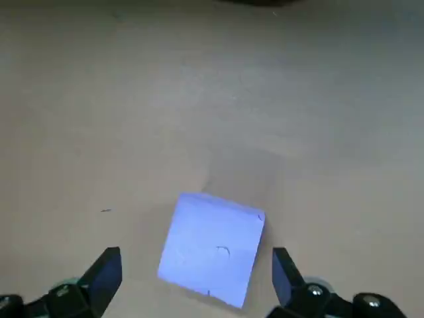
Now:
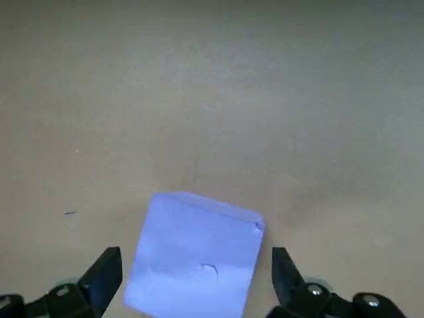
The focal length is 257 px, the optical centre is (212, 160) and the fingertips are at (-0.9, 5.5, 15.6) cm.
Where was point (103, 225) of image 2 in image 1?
[135, 221]
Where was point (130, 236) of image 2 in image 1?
[159, 228]
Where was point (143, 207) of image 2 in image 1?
[170, 205]
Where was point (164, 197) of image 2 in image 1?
[189, 196]
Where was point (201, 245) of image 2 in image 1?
[216, 232]
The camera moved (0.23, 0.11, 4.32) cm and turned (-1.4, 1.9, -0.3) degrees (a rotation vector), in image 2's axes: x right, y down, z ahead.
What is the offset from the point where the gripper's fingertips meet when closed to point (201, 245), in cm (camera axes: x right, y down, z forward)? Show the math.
In image 1: (216, 232)
Lens distortion: small
With the camera's turn undone = (216, 232) rotated by (1.4, -1.9, 0.3) degrees = (207, 225)
Parallax in y = 225 − 245 = -20 px
Pixels from centre = 225 − 160 = 65 px
Depth = (focal length × move down − pixels from centre × move ahead) / parallax = (257 × 0.11 − 65 × 4.32) / (-20) = (28.27 − 280.8) / (-20) = -252.53 / (-20) = 12.6 cm
Right of the camera = (x − centre x) × depth / focal length = (201 − 212) × 12.6 / 257 = -0.5 cm
Down from the camera = (y − centre y) × depth / focal length = (245 − 160) × 12.6 / 257 = 4.2 cm
Offset = (right, down, depth) − fingertips = (-0.5, 4.2, 12.6) − (-0.9, 5.5, 15.6) = (0.4, -1.3, -3.0) cm
Between the fingers? maybe
